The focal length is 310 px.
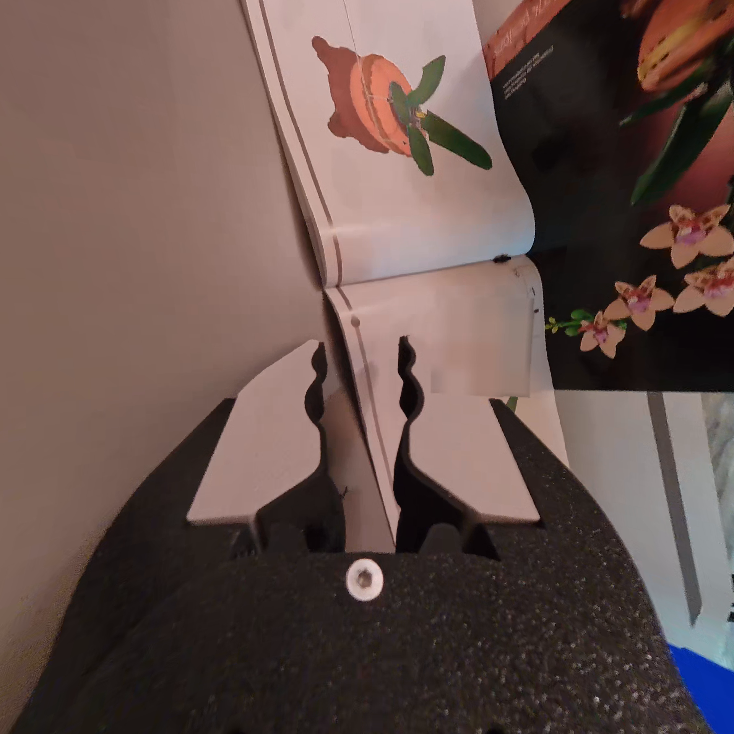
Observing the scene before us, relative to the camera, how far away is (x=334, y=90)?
15.8cm

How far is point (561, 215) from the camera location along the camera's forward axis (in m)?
0.21

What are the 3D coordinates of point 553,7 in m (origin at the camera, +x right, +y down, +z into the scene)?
(0.112, -0.216, 0.185)

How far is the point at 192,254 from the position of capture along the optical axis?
4.79 inches

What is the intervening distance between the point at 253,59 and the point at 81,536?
202mm

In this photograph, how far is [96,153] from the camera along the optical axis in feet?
0.35

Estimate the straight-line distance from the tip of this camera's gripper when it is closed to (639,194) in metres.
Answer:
0.18

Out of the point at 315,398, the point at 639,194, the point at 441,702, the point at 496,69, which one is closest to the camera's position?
the point at 441,702

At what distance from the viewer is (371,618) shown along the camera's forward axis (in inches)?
1.78

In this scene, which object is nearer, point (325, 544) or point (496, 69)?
point (325, 544)

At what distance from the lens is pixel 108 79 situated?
11.1 cm

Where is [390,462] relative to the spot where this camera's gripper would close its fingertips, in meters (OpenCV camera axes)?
(0.014, 0.062, 0.022)

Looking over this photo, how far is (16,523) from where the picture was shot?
9.3cm

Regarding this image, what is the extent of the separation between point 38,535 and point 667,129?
0.32 meters

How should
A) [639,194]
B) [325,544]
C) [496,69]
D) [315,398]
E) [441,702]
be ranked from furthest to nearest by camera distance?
[496,69] > [639,194] > [325,544] > [315,398] > [441,702]

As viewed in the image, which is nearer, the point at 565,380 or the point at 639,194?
the point at 639,194

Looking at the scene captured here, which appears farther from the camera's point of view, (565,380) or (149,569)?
(565,380)

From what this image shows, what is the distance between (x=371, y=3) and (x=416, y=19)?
3.5cm

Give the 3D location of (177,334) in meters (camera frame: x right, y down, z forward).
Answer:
(-0.073, -0.012, 0.118)

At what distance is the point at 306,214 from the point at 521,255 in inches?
6.64

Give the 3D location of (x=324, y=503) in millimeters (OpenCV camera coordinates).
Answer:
(-11, 34, 78)

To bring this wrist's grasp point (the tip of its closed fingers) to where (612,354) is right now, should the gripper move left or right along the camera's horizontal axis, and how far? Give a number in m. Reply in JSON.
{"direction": "right", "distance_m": 0.167}

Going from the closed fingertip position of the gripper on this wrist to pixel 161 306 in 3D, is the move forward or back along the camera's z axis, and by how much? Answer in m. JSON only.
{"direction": "back", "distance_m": 0.028}

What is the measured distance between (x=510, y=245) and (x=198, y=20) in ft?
0.66

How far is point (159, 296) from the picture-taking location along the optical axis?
0.379 ft

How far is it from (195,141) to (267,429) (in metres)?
0.12

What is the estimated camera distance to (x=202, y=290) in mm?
123
